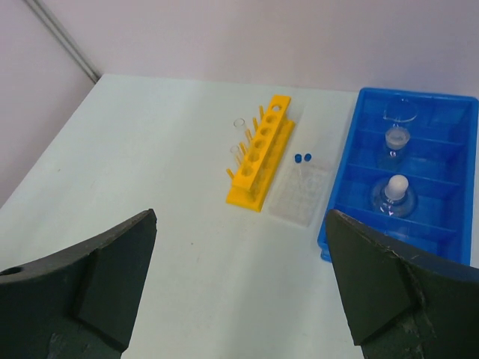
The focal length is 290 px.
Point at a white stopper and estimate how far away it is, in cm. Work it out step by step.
Position in the image: (394, 191)
Edges: (388, 183), (405, 191)
Size in pixels = √((405 - 388)² + (191 - 183)²) = 19 px
Physical size ≈ 2.7 cm
Distance = focal length · physical size / size in pixels = 290 · 2.7 / 19 = 41.2 cm
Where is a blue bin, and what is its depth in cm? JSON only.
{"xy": [438, 166], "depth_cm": 54.4}
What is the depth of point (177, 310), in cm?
53.2
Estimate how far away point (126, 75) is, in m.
0.953
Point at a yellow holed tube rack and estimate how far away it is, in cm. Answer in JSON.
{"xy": [251, 179], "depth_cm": 52.7}
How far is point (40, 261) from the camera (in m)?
0.084
